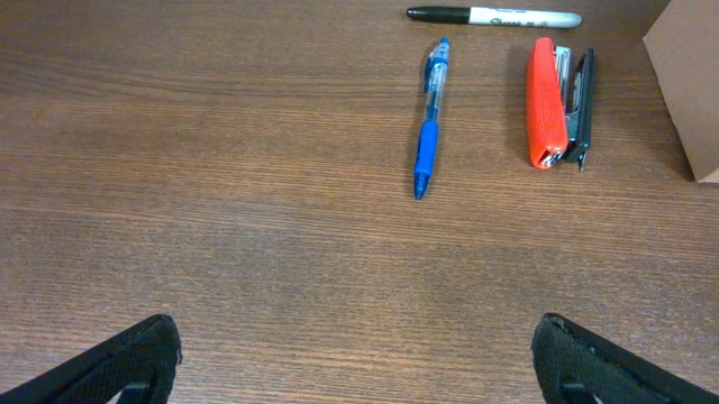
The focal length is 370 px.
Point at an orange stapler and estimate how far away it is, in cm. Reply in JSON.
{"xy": [557, 113], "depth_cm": 22.6}
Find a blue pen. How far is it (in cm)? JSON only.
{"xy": [435, 67], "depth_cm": 26.8}
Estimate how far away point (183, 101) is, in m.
0.28
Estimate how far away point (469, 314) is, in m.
0.20
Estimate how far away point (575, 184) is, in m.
0.23
